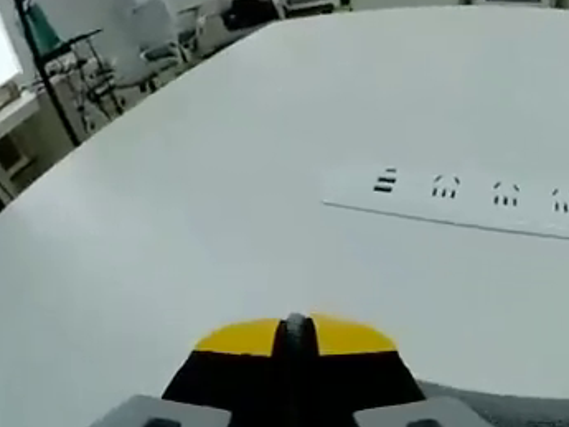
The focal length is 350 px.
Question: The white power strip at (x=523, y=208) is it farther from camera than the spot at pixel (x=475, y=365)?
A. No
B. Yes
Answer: B. Yes

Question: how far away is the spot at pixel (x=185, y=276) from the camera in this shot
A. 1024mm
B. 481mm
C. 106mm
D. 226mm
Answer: D. 226mm

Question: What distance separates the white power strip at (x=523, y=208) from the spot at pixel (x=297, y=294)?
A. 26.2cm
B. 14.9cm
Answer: B. 14.9cm

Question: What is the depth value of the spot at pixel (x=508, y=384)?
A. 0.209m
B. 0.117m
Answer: B. 0.117m

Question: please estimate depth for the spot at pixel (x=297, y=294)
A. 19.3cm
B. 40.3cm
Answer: A. 19.3cm

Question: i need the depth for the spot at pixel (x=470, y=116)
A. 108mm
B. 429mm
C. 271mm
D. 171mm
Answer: C. 271mm

